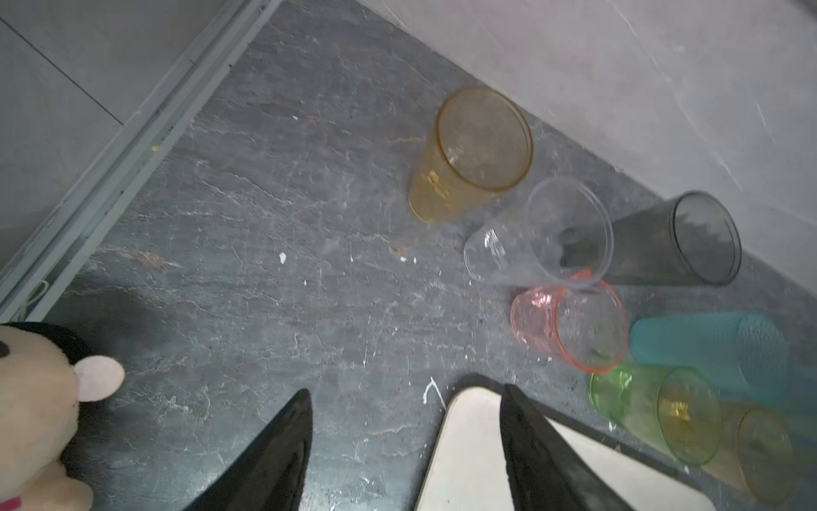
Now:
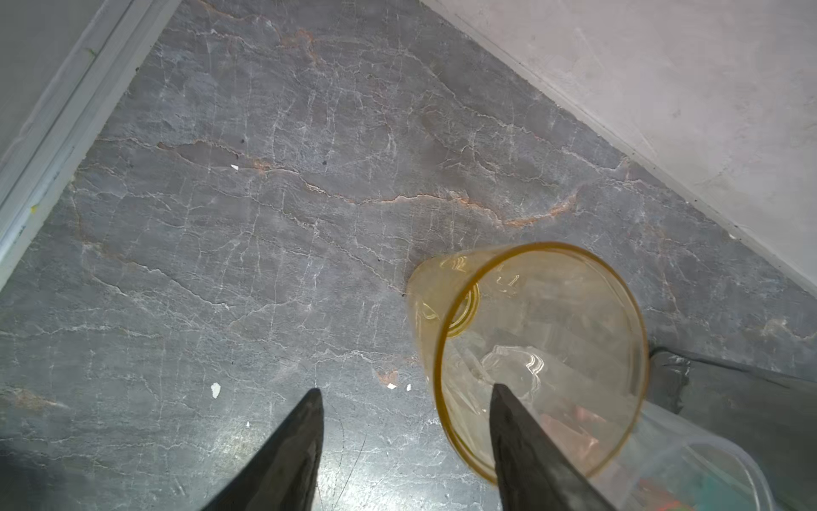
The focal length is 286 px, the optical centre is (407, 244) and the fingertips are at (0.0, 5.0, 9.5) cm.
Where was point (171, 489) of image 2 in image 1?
[250, 328]
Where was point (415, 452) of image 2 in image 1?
[423, 307]
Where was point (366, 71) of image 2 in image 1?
[374, 67]
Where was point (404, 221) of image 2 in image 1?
[403, 153]
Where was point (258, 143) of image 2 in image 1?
[309, 105]
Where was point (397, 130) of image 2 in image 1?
[395, 100]
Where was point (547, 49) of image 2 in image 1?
[482, 57]
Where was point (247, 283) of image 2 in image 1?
[303, 188]
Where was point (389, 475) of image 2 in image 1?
[406, 322]
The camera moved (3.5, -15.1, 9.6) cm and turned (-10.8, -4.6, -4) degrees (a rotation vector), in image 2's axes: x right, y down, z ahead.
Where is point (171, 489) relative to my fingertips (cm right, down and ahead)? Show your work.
Match in image 1: (250, 328)
Lens distortion: small
Without the rotation = (250, 328) rotated by (10.8, 4.6, 4) degrees = (280, 260)
Shift in y = 260 - 489 = -229 px
Pixels from centre = 260 - 244 = 16 px
Depth = (focal length * move down - pixels from centre * move ahead) / shift = (286 * (-15.1) - 16 * 9.6) / (-229) = (-4318.6 - 153.6) / (-229) = -4472.2 / (-229) = 19.5 cm
Right of the camera: about -16.1 cm
Down from the camera: about 15.7 cm
Offset = (right, down, depth) - fingertips = (-16.1, 15.7, 19.5) - (0.0, 5.0, 9.5) = (-16.1, 10.7, 10.0) cm
Between the fingers? no
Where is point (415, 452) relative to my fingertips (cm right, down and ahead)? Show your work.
Match in image 1: (423, 307)
Lens distortion: small
Without the rotation = (423, 307) rotated by (10.8, 4.6, 4) degrees = (443, 254)
Shift in y = 254 - 452 = -198 px
Pixels from centre = 254 - 244 = 10 px
Depth = (focal length * move down - pixels from centre * move ahead) / shift = (286 * (-15.1) - 10 * 9.6) / (-198) = (-4318.6 - 96) / (-198) = -4414.6 / (-198) = 22.3 cm
Right of the camera: about 0.6 cm
Down from the camera: about 15.2 cm
Offset = (right, down, depth) - fingertips = (0.6, 15.2, 22.3) - (0.0, 5.0, 9.5) = (0.6, 10.2, 12.8) cm
Between the fingers? no
